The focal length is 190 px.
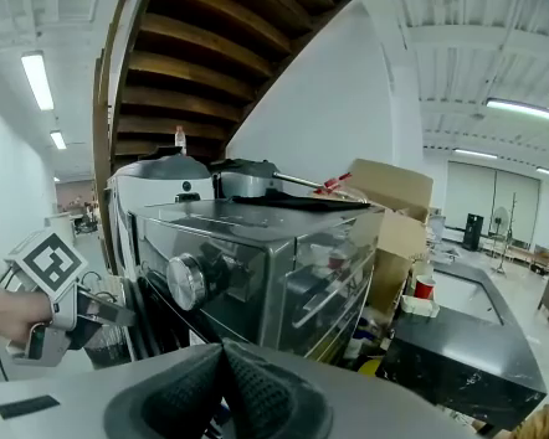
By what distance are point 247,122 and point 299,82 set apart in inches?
25.16

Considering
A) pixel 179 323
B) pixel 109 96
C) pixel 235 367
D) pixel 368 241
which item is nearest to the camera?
pixel 235 367

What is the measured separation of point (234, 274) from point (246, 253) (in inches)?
0.97

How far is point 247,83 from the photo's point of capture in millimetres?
1630

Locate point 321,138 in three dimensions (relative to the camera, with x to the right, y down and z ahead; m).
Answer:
(0.393, -0.663, 1.546)

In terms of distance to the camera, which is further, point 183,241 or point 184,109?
point 184,109

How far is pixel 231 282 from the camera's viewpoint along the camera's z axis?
15.6cm

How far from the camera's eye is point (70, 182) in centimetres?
239.8

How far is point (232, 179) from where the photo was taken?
135.3 centimetres

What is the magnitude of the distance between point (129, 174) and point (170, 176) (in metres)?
0.205

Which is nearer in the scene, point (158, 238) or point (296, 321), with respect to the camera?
point (296, 321)

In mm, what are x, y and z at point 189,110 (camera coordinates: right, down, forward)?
(-686, -980, 1448)

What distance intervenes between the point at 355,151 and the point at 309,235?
150.6 cm

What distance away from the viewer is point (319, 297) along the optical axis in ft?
0.725

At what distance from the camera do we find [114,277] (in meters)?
0.865

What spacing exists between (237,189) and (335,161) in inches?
31.89

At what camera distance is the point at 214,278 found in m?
0.169

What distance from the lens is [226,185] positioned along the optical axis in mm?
1379

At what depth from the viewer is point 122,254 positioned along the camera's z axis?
32.65 inches

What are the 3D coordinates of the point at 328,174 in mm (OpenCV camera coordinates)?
(444, -371, 1574)

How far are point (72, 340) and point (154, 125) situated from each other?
1792 mm

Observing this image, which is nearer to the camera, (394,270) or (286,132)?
(394,270)

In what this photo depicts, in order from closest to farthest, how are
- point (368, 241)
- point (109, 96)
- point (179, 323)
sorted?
point (179, 323) → point (368, 241) → point (109, 96)
